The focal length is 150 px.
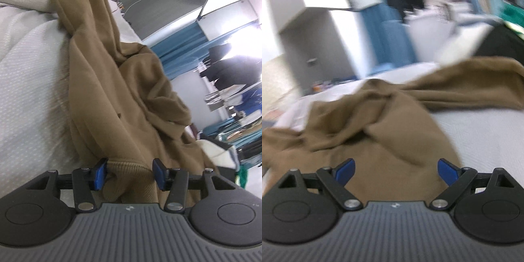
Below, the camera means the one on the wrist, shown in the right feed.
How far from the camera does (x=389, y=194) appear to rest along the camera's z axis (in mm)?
221

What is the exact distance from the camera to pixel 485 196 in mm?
55

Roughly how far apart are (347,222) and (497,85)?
0.421 meters

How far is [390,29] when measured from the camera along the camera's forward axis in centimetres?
142.7

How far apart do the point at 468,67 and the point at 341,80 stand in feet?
5.098

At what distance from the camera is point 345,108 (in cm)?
36.2

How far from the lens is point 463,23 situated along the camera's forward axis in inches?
17.31

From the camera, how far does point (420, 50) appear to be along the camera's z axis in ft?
7.269

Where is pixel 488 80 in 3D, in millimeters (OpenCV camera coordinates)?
(254, -133, 322)

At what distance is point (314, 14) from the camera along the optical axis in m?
0.988

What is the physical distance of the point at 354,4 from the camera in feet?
5.388

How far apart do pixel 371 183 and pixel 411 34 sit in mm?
2456

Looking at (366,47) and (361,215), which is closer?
(361,215)

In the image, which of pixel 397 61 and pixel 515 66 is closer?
pixel 515 66

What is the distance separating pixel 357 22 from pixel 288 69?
134.6 cm

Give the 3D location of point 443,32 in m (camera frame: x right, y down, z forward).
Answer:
(0.836, -1.624, 1.996)

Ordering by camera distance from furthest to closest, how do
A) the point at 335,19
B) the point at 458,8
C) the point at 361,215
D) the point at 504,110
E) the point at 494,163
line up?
the point at 458,8 > the point at 335,19 > the point at 504,110 > the point at 494,163 > the point at 361,215

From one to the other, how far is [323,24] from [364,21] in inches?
36.78

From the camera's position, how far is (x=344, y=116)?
367 mm

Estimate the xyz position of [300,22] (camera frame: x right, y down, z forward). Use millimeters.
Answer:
(-962, -1092, 1009)

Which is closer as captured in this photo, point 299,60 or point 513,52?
point 513,52

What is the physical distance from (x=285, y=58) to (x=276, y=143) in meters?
1.136

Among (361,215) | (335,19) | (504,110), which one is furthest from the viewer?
(335,19)
